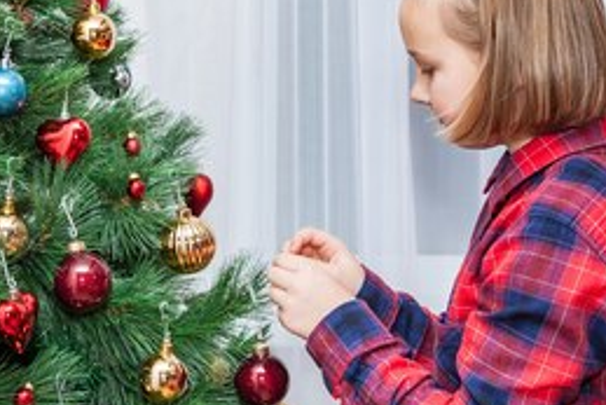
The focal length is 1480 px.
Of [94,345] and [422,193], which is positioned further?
[422,193]

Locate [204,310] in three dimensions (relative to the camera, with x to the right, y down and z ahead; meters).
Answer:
(-0.10, 0.11, 1.47)

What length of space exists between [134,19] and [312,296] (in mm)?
1097

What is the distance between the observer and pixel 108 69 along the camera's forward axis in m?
1.57

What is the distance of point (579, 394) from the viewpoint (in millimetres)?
1343

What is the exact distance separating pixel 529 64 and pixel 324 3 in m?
1.04

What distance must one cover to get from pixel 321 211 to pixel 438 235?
204 mm

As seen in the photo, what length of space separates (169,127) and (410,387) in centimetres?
44

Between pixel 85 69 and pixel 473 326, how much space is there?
0.45 meters

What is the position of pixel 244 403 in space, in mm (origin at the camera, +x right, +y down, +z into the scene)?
(-60, 204, 1509)

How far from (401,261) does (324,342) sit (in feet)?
3.31

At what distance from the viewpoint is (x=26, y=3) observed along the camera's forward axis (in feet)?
4.77

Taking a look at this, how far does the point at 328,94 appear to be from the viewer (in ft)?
7.80

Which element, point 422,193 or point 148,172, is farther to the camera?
point 422,193

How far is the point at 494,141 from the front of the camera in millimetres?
1400

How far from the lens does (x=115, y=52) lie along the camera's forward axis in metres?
1.57

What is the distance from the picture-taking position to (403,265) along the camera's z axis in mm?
2372

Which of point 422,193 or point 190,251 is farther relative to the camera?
point 422,193

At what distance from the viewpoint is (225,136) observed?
2.33m

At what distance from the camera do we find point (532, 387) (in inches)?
49.3

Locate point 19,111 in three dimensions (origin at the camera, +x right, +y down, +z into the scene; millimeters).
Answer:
(-266, -86, 1385)
